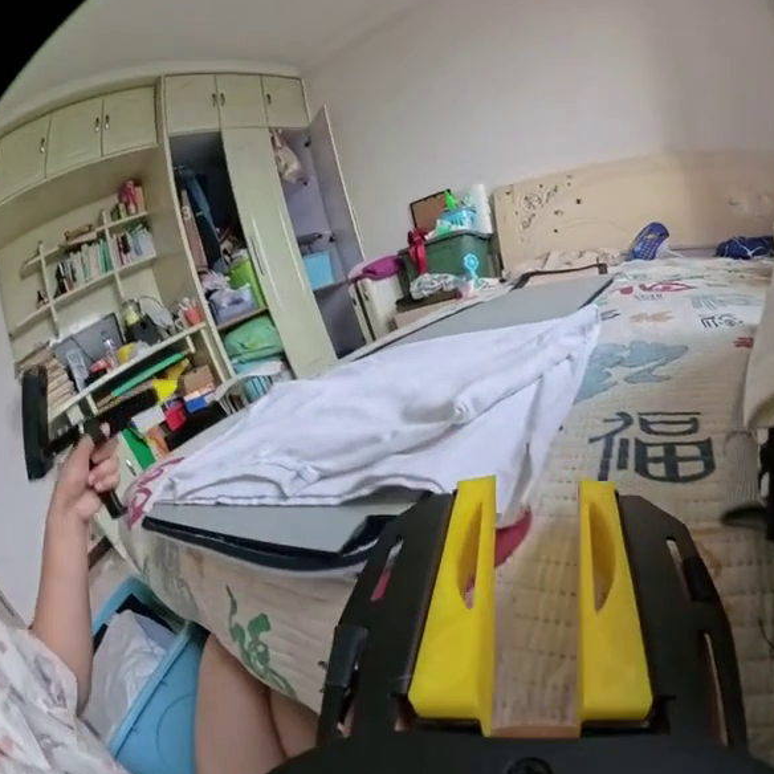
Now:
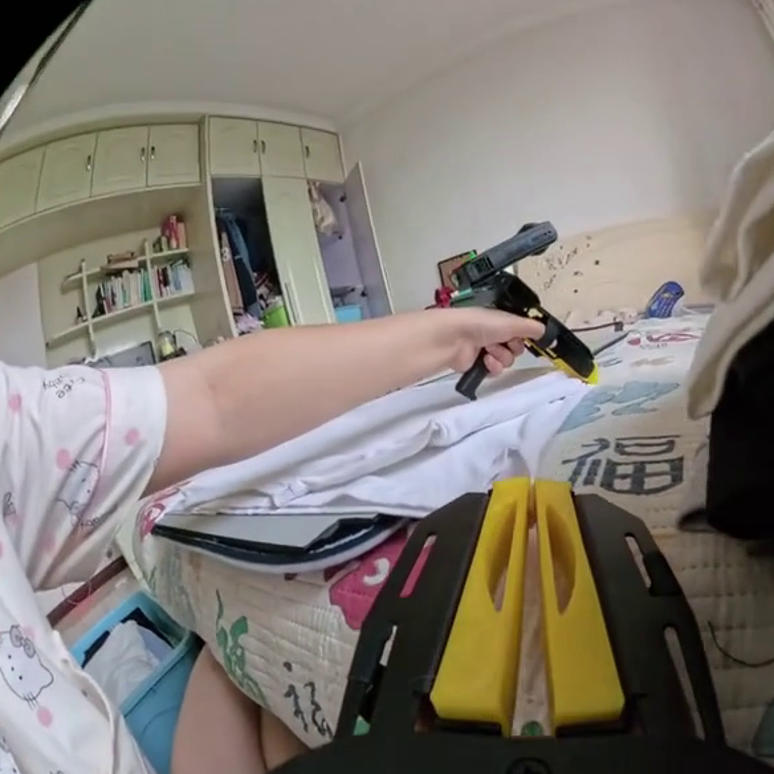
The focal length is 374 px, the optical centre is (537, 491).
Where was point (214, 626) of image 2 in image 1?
[225, 620]
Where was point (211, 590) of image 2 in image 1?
[219, 585]
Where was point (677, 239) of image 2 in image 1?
[664, 180]
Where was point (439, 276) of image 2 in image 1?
[411, 217]
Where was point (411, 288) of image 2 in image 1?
[381, 230]
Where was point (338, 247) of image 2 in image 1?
[304, 193]
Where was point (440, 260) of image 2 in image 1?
[412, 201]
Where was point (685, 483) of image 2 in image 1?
[720, 472]
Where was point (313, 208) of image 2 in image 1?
[276, 156]
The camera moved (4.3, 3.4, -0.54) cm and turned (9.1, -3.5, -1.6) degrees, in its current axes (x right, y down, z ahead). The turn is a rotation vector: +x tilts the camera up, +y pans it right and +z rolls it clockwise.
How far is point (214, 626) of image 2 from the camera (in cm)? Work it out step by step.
Match in image 1: (225, 620)
Lens distortion: too large to triangulate
Estimated depth ≈ 32.7 cm
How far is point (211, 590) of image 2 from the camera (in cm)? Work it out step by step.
Match in image 1: (219, 585)
Lens distortion: too large to triangulate
Estimated depth ≈ 32.8 cm
